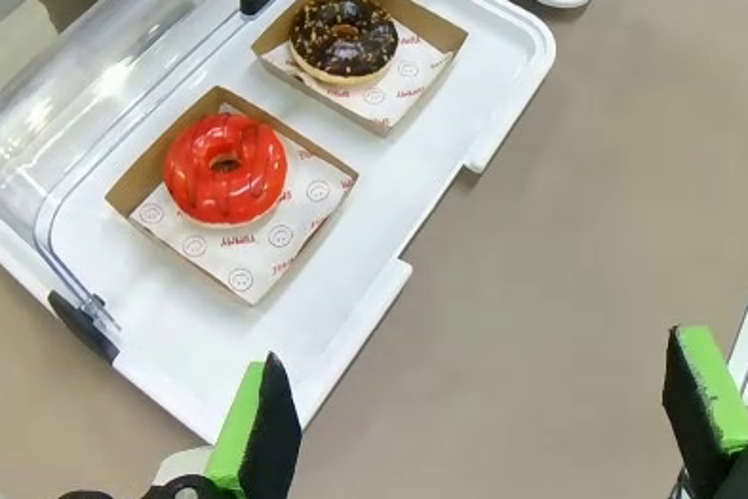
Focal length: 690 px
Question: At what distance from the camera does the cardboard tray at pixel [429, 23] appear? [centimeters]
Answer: I'd estimate 60.9 cm.

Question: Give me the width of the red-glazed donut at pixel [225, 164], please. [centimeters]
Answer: Roughly 9.1 cm.

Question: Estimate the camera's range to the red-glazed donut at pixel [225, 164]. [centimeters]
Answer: 49.8 cm from the camera.

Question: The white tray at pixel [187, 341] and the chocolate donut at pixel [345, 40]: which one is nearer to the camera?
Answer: Should be the white tray.

